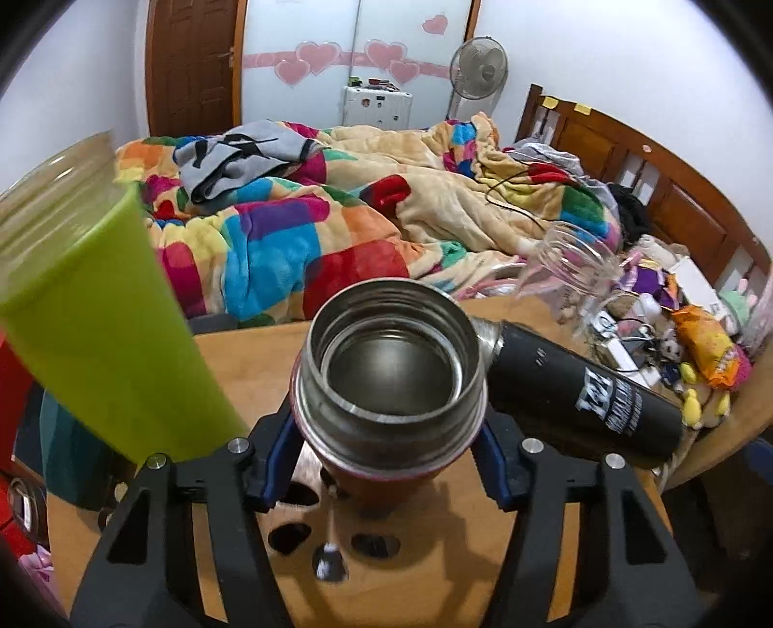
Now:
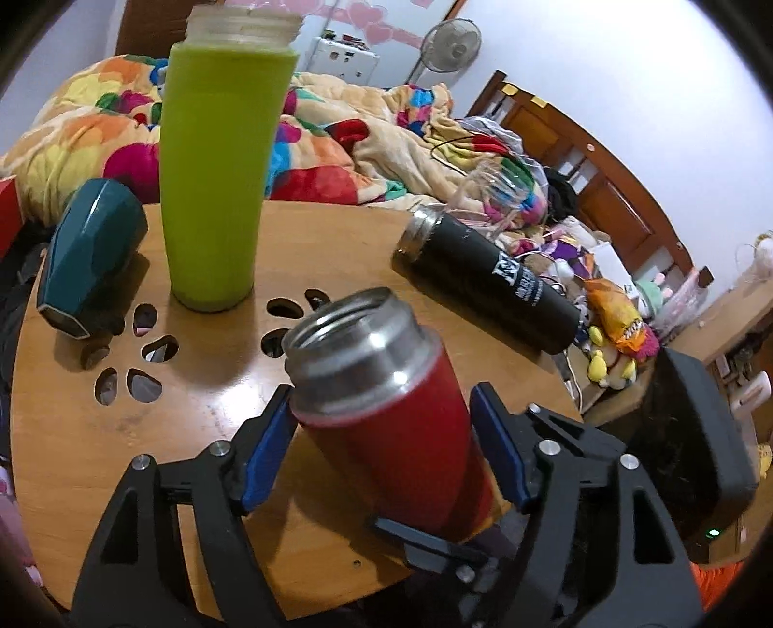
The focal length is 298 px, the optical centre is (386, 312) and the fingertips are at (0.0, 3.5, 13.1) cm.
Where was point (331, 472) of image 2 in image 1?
out of view
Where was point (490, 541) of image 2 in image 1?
out of view
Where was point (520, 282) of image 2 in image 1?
[612, 409]
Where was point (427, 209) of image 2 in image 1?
[484, 326]
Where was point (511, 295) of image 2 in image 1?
[604, 429]
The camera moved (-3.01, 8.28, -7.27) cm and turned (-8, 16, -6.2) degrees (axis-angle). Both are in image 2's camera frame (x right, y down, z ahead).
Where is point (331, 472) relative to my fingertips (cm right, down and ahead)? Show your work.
Match in image 1: out of view, so can't triangulate
Depth by eye ≈ 15.4 cm
Right of the camera ≈ -3.3 cm
Down from the camera ≈ 9.4 cm
Offset = (right, down, depth) - fingertips = (-3.3, 9.4, 15.4) - (0.0, 3.5, 13.1) = (-3.3, 5.9, 2.3) cm
Is that point where the fingertips would close? no
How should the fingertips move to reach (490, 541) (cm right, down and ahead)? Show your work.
Match in image 1: out of view, so can't triangulate
Depth by eye ≈ 15.8 cm
Right of the camera ≈ 7.5 cm
Down from the camera ≈ 16.6 cm
Offset = (right, down, depth) - fingertips = (7.5, 16.6, 15.8) - (0.0, 3.5, 13.1) = (7.5, 13.1, 2.7) cm
Is that point where the fingertips would close? no
